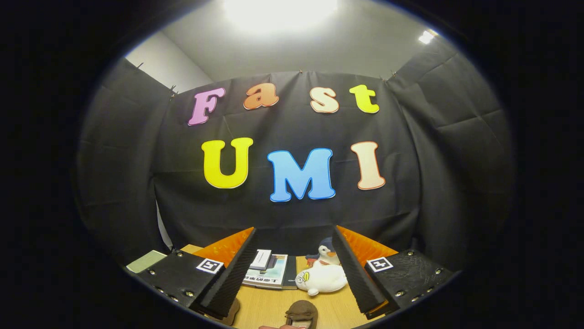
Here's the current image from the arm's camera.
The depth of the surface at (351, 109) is 86 cm.
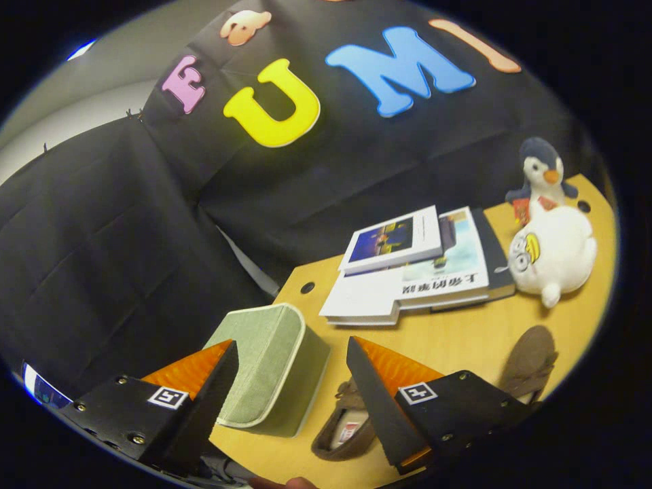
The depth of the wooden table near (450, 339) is 30 cm.
